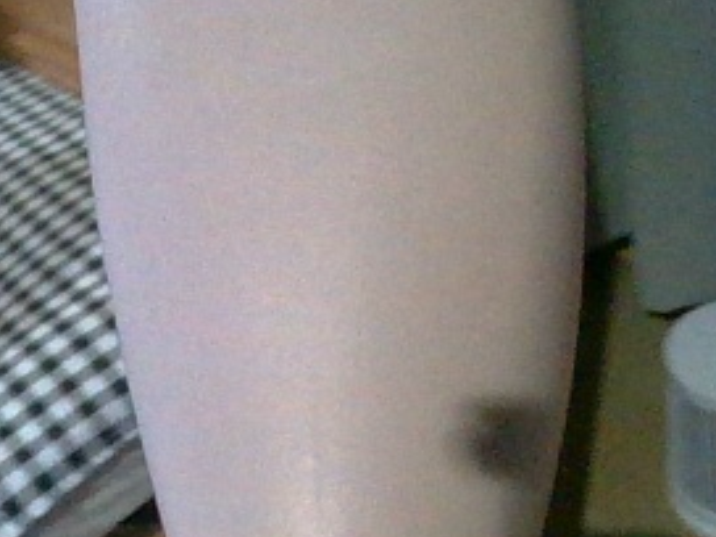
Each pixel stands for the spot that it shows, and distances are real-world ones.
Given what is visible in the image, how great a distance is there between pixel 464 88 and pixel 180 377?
29 mm

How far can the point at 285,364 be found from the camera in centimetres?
7.2

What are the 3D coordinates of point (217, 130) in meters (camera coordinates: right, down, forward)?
(-0.010, -0.010, 0.076)

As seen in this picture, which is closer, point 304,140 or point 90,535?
point 304,140

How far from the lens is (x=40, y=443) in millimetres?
565

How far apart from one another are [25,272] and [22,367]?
0.311 feet

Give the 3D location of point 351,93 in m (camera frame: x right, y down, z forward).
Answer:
(-0.001, -0.012, 0.074)

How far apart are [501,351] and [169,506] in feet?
0.088

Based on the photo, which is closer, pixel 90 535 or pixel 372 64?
pixel 372 64

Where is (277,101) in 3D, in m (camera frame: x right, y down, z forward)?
(-0.006, -0.012, 0.075)

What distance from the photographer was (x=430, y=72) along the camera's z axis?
0.247ft

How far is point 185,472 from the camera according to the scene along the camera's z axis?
7.5 cm

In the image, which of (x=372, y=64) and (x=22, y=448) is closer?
(x=372, y=64)

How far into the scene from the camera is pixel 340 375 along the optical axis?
2.83 inches

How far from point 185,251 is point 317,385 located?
14mm

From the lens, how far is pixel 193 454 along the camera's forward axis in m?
0.075

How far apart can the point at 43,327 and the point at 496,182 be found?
1.957 ft

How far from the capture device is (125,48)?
7.9 centimetres

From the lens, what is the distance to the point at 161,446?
0.077m

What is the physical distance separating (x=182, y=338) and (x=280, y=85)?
0.063 ft

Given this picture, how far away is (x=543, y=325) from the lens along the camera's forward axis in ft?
0.254
